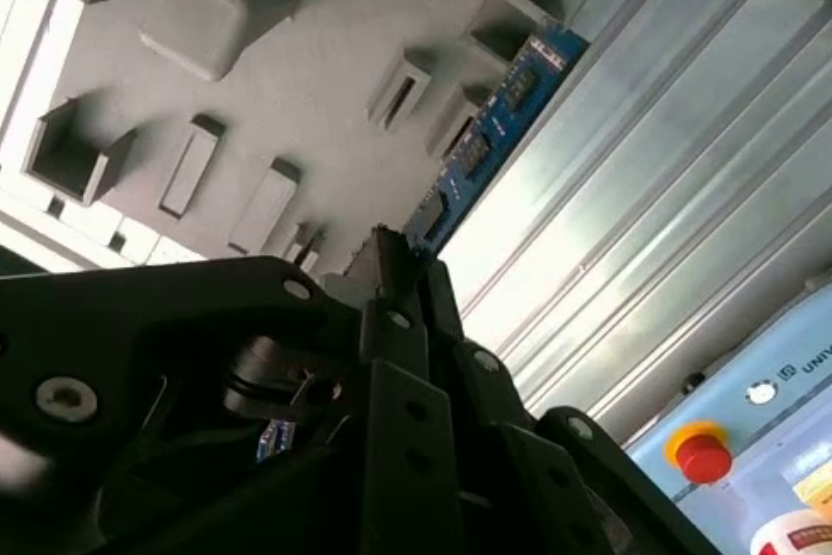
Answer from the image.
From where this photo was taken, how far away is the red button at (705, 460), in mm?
Roughly 391mm.

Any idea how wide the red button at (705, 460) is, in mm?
Maybe 29mm.

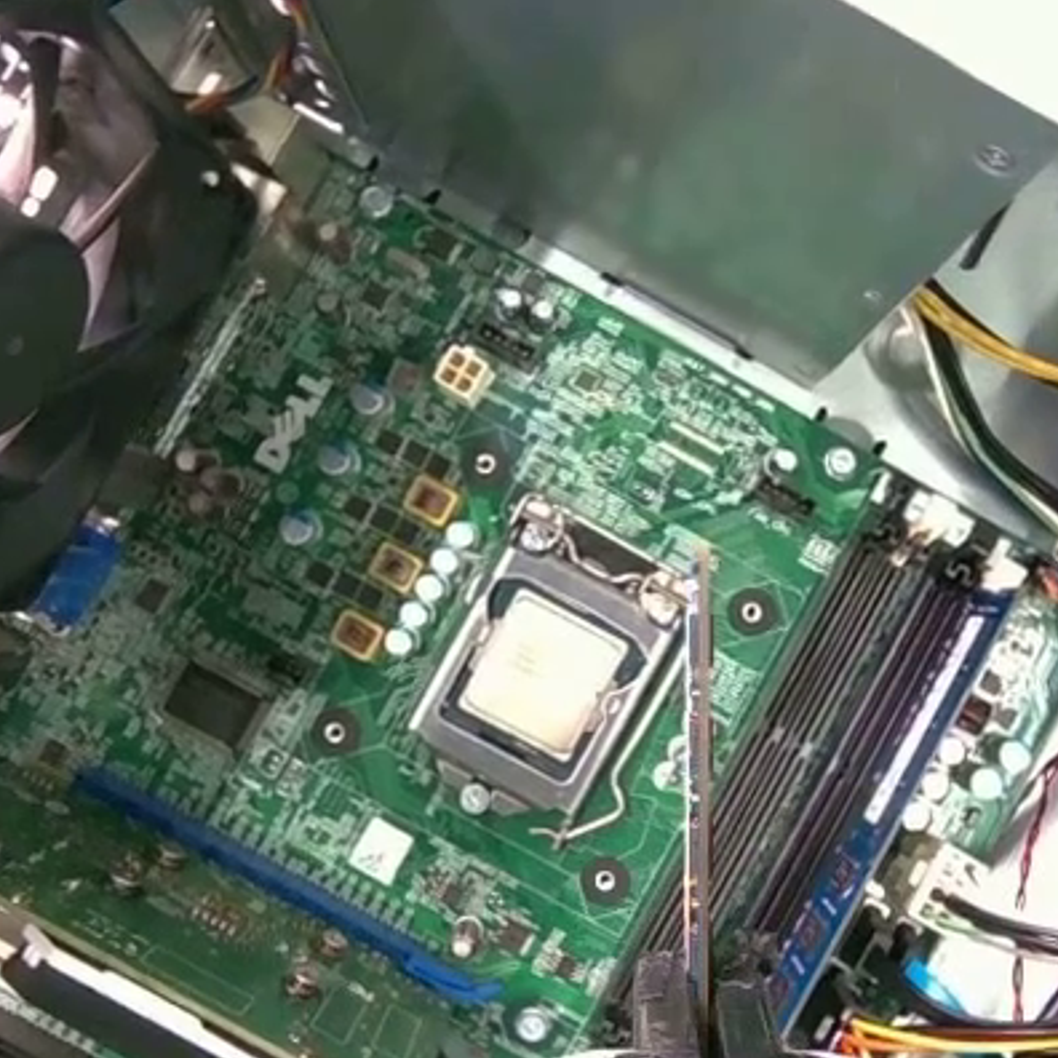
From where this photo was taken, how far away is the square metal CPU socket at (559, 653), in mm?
Roughly 256mm.

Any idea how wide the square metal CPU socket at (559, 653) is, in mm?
Maybe 46mm.

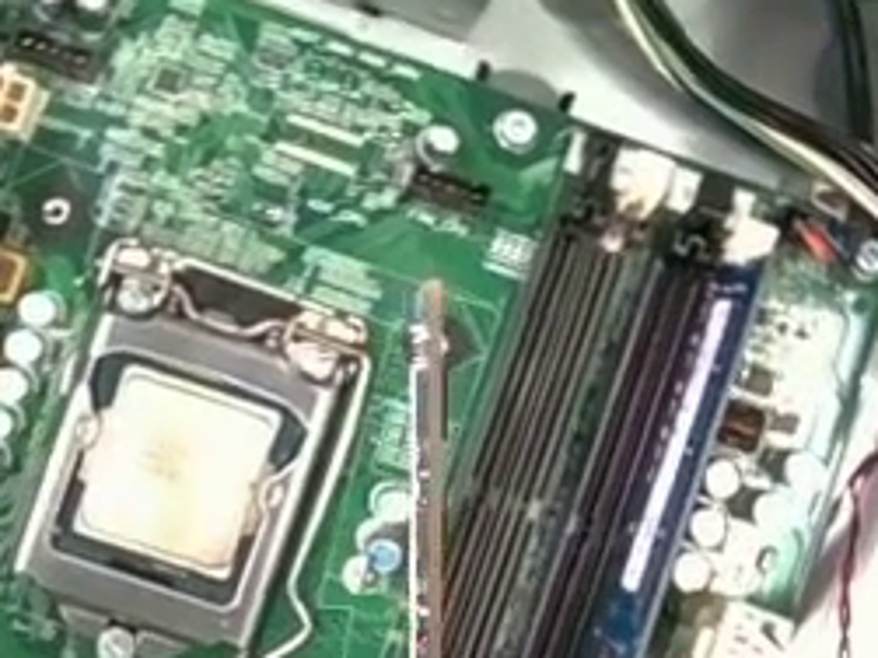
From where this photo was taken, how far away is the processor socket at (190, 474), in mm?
Roughly 255mm.

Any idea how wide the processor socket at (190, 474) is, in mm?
Maybe 49mm.

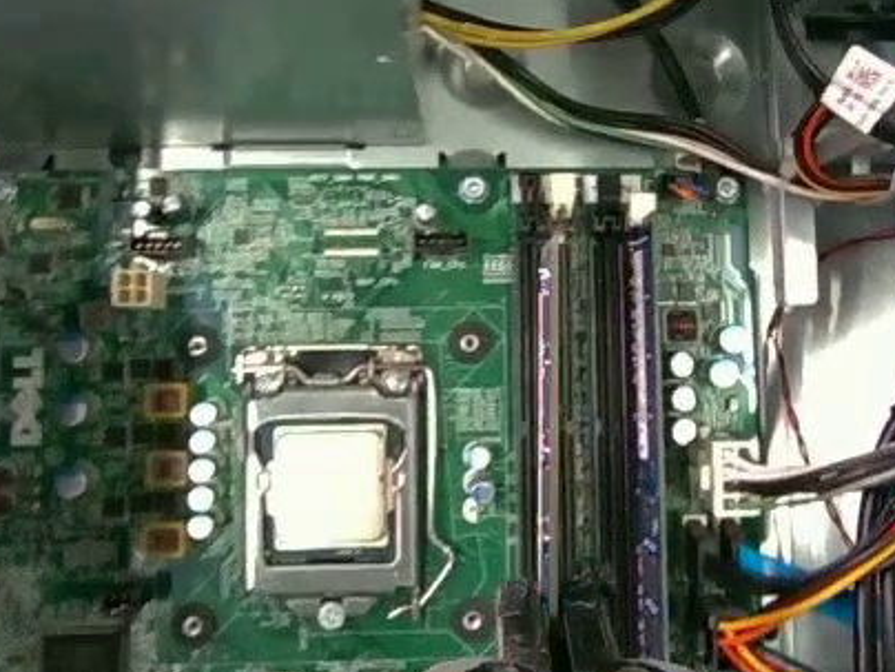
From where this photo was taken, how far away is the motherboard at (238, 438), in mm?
Roughly 240mm.

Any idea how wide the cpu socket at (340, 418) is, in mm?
Maybe 46mm.

